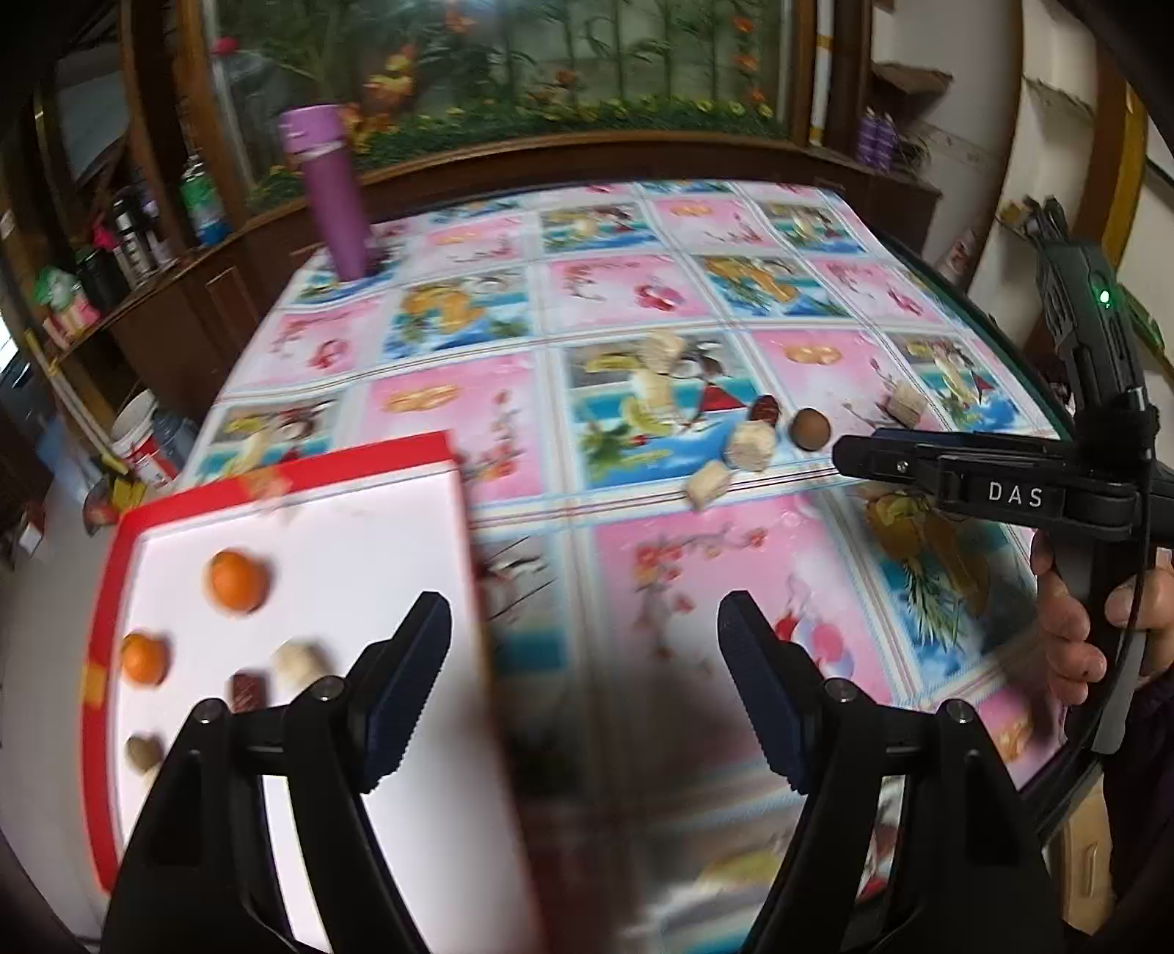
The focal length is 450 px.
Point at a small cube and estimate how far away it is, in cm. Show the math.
Pixel: (706, 485)
Edge pixels: (688, 498), (729, 468)
Span in the image = √((729 - 688)² + (498 - 468)²) = 51 px
True span ≈ 2.5 cm
Depth = focal length × true span / span in the image = 450 × 2.5 / 51 = 22.1 cm
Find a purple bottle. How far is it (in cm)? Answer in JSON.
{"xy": [344, 236], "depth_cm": 39.2}
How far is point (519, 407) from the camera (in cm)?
27.8
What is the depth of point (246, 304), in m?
1.05
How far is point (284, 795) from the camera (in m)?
0.13
